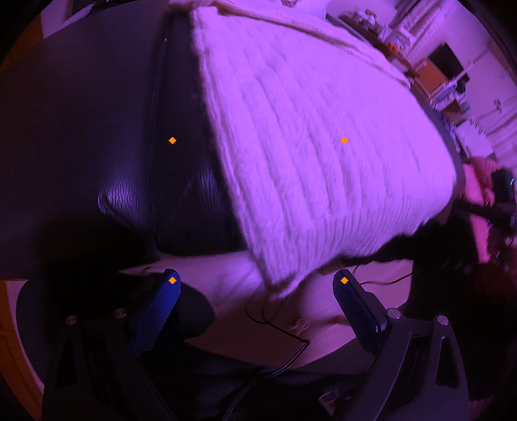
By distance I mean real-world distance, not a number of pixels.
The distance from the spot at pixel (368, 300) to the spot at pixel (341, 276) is 28 millimeters.
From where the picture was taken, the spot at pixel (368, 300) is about 77 millimeters away.
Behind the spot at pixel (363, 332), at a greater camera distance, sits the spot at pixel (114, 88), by 46 millimeters.
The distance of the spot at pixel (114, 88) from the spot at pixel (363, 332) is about 246 millimeters.
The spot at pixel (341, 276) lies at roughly 105 millimeters from the camera.
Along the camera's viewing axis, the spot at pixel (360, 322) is 75 millimeters out.
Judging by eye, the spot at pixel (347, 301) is 94 millimeters from the camera.
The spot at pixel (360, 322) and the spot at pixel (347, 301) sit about 19 millimeters from each other.
